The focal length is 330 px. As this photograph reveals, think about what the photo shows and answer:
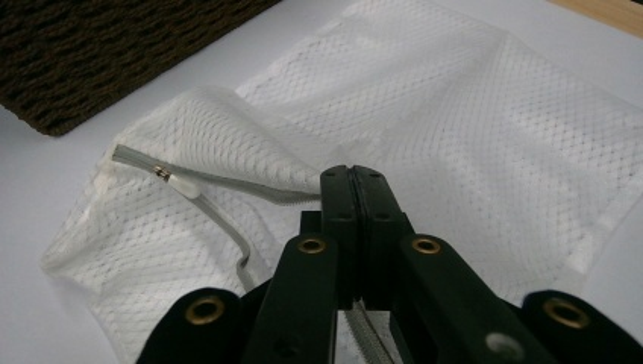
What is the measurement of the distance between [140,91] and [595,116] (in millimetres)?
355

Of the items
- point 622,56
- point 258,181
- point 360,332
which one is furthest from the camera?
point 622,56

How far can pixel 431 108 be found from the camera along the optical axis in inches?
9.84

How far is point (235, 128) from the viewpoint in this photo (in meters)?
0.183

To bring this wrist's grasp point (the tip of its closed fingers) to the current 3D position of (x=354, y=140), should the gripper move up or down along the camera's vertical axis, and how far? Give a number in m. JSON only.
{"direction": "up", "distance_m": 0.036}

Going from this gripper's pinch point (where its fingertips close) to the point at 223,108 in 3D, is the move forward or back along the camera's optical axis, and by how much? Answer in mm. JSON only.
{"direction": "forward", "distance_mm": 79}

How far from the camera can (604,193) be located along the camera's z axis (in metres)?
0.217

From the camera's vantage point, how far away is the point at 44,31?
0.205 meters

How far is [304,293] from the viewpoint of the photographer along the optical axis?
0.060 metres

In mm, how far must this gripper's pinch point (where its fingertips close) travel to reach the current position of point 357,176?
9

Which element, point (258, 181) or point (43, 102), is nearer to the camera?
point (258, 181)

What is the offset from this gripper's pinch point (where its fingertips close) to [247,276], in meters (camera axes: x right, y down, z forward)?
(-0.052, 0.049, 0.081)

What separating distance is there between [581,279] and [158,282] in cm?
24.8

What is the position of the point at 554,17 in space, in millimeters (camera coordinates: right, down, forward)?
(216, -152, 302)

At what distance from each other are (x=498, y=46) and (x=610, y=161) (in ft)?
0.410

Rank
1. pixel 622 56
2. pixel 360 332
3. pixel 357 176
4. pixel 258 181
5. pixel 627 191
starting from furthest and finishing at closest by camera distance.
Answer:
pixel 622 56, pixel 627 191, pixel 258 181, pixel 357 176, pixel 360 332

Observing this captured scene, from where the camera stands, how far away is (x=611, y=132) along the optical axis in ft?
0.771

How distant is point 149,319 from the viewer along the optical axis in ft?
0.602

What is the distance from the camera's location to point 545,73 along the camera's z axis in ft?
0.870

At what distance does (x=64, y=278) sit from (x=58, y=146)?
0.347ft

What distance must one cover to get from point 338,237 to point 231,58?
0.818ft

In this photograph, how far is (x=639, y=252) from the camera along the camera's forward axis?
7.87 inches

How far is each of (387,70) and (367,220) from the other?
217 millimetres

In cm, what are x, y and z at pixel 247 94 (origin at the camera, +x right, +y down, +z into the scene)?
(-5.8, -7.0, 26.4)

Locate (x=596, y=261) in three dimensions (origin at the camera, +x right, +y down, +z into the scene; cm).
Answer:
(16.7, 4.8, 19.7)

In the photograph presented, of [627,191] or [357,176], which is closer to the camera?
[357,176]
